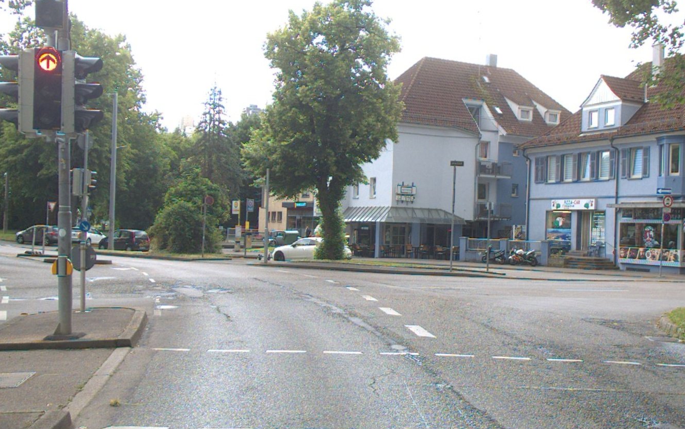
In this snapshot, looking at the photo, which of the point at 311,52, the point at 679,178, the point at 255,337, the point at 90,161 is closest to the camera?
the point at 255,337

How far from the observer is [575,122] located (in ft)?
174

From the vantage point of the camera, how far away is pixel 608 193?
47634mm

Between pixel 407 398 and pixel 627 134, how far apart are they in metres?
41.5

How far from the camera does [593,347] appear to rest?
11.5 metres

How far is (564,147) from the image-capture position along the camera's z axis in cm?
5122

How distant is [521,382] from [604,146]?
4228cm

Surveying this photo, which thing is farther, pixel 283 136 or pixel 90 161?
pixel 90 161

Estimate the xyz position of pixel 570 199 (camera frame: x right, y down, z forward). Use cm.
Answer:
(1395, -88, 5041)

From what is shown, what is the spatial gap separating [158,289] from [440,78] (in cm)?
4501

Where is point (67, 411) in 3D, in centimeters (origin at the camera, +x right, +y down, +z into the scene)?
(-216, 148, 668)

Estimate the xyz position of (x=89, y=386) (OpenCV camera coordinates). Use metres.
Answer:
(-2.30, 1.49, 7.71)

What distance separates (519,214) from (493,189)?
289 centimetres

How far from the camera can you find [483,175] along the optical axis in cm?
5811

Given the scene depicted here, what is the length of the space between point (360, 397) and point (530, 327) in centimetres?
704

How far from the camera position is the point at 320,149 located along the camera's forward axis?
1461 inches

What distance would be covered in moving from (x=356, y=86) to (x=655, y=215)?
19.7m

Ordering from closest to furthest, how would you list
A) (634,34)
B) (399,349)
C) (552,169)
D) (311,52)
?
(399,349) < (634,34) < (311,52) < (552,169)

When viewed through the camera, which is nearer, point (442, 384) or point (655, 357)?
point (442, 384)

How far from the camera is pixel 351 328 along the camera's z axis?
41.9 feet

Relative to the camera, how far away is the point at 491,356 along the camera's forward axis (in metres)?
10.2

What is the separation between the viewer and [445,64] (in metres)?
64.1

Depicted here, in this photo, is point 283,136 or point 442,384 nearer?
point 442,384
